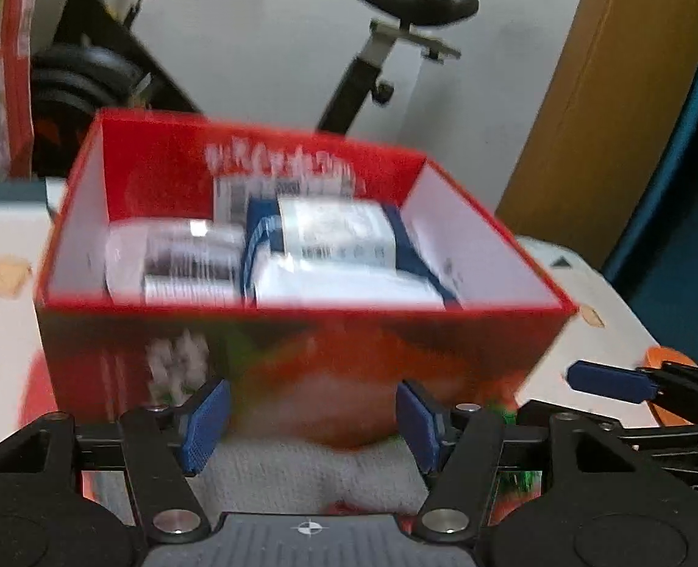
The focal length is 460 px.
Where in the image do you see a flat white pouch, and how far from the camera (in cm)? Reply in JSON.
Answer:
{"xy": [344, 289], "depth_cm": 32.4}

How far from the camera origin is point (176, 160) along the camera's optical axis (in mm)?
341

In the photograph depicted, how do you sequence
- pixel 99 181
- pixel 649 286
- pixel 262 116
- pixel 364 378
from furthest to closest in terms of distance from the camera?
pixel 262 116 > pixel 649 286 > pixel 99 181 > pixel 364 378

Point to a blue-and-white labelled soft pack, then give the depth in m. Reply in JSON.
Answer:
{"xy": [338, 234], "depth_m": 0.357}

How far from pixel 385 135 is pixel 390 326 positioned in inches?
44.83

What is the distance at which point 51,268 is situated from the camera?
0.528ft

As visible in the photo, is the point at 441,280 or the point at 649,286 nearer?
the point at 441,280

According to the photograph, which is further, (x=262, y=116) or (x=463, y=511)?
(x=262, y=116)

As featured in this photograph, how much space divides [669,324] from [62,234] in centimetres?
71.7

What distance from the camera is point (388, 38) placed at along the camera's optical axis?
81.7 cm

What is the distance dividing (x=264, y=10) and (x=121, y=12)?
0.356 meters

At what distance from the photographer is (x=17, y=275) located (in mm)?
303

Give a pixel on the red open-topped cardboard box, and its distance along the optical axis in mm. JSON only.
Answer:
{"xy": [302, 356], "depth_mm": 203}

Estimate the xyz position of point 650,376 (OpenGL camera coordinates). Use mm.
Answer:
(168, -51, -208)

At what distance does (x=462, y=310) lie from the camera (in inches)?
8.81

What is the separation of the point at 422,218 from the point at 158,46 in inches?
35.42

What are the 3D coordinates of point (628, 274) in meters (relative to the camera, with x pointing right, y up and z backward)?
(0.620, 0.018, -0.869)

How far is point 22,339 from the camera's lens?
0.259m

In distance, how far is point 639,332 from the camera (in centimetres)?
54.8

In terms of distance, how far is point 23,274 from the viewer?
0.307 metres
